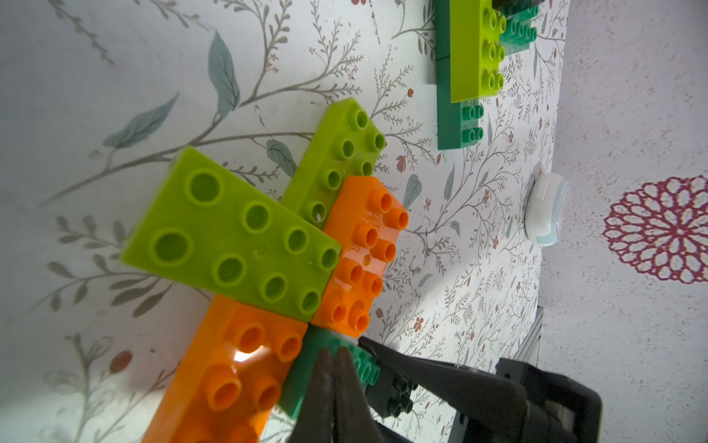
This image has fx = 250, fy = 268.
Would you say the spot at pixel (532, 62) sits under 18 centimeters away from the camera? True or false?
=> False.
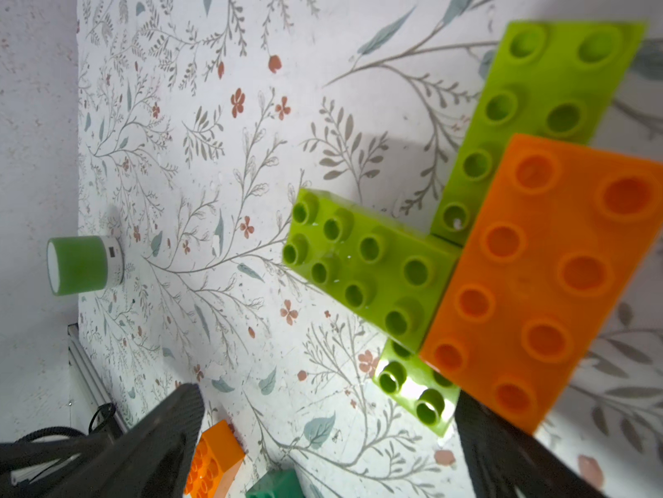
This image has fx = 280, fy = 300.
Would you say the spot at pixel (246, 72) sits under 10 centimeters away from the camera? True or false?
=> False.
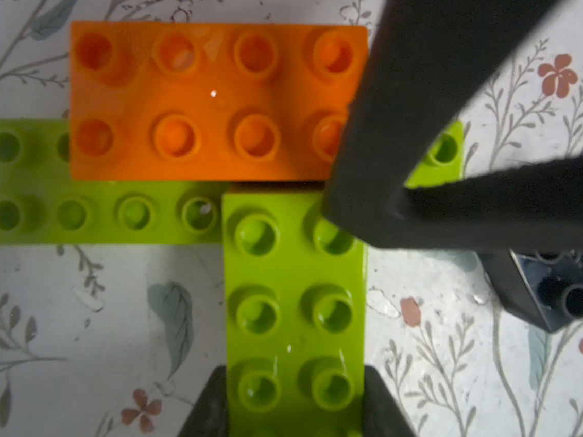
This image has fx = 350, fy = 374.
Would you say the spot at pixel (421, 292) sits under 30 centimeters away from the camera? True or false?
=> True.
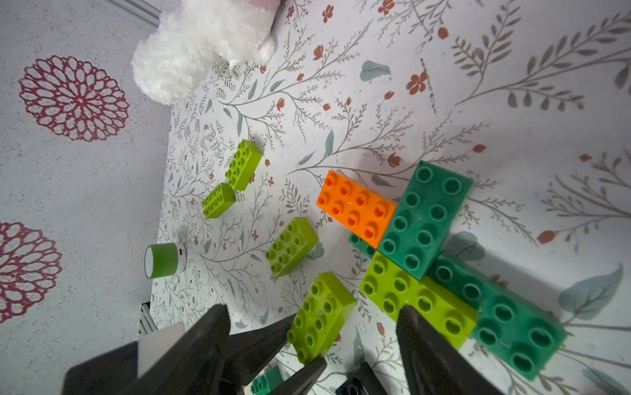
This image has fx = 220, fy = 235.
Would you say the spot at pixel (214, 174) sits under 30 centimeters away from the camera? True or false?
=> False.
